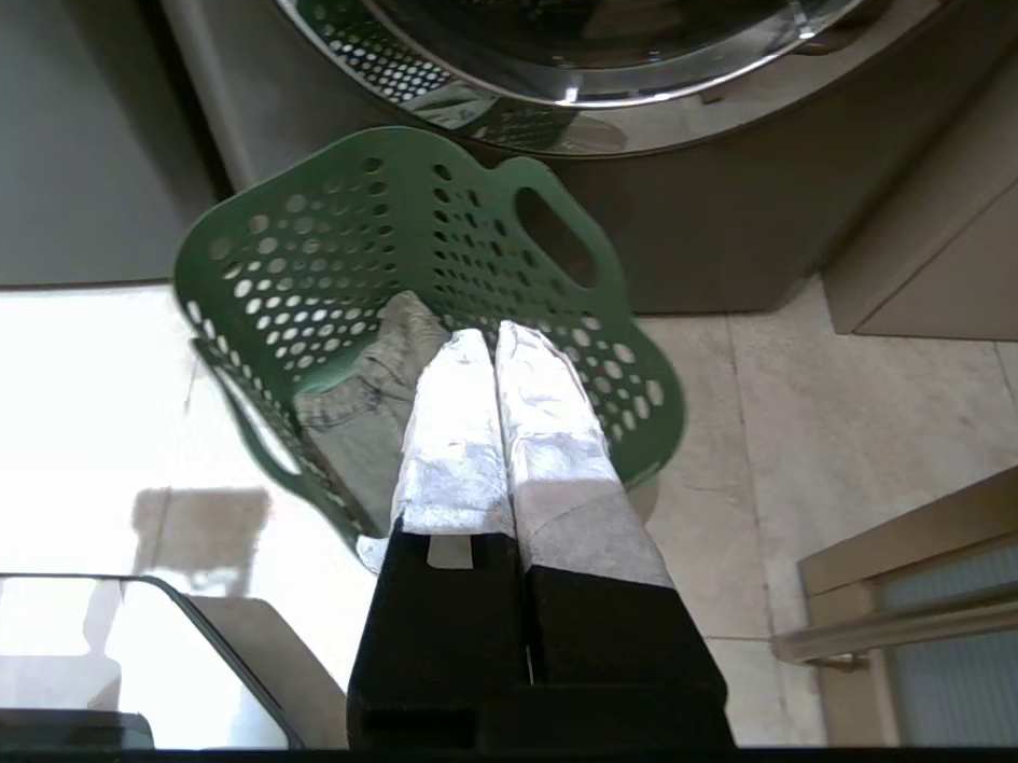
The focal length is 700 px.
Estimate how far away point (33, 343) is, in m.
0.88
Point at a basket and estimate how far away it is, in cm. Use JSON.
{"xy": [389, 224], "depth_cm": 71.5}
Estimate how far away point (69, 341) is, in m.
0.88
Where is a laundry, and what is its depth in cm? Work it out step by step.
Pixel: (367, 408)
Edges: (337, 477), (394, 297)
Apparent size = sqrt((394 - 337)^2 + (477 - 297)^2) = 189 px
Physical size: about 21.6 cm
Depth = focal length * physical size / apparent size = 700 * 21.6 / 189 = 80.0 cm
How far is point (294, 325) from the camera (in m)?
0.75
